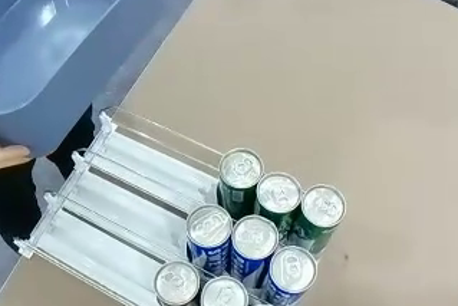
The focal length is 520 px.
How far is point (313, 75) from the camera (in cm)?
78.9
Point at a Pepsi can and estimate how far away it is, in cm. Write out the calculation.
Pixel: (256, 237)
Endpoints: (232, 242), (268, 259)
Apparent size = √((268 − 232)² + (259 − 242)²) = 40 px
True size ≈ 4.4 cm
Depth = focal length × true size / apparent size = 520 × 4.4 / 40 = 57.2 cm
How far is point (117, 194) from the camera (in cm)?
74.3
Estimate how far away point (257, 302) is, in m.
0.663
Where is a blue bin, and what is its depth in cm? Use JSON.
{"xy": [48, 15], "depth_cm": 59.1}
